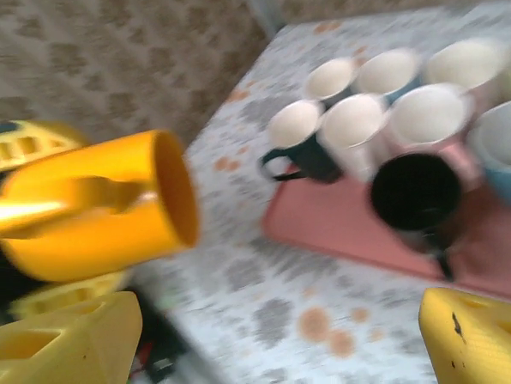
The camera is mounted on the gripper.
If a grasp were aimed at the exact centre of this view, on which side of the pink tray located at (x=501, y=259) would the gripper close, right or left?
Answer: left
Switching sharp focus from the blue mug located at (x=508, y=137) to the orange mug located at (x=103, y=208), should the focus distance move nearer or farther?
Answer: nearer
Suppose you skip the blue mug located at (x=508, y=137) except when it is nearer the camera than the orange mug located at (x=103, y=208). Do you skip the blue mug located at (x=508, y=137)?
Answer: yes
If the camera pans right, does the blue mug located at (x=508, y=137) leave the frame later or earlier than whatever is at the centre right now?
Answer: later
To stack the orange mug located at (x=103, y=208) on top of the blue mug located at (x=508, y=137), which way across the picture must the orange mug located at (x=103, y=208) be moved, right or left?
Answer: right
